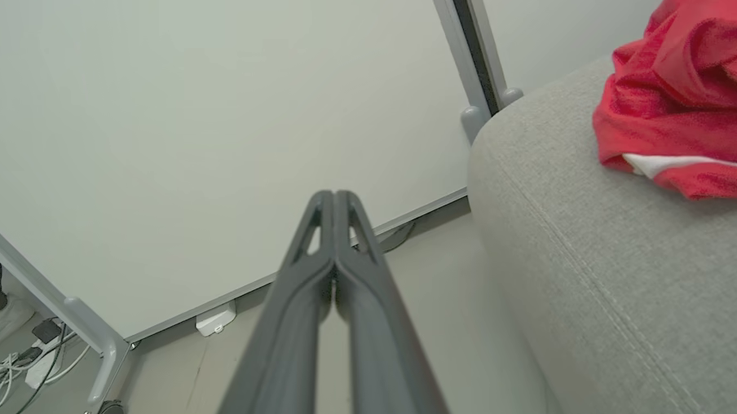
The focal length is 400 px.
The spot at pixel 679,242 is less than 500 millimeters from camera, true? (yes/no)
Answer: Yes
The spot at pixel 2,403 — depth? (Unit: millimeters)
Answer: Roughly 1097 millimeters from the viewpoint.
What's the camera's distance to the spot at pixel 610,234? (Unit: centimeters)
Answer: The spot at pixel 610,234 sits about 28.4 centimeters away.
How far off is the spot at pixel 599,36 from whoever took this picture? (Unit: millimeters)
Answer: The spot at pixel 599,36 sits about 726 millimeters away.
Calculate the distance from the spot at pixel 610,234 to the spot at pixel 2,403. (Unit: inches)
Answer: Somewhere around 62.9 inches.
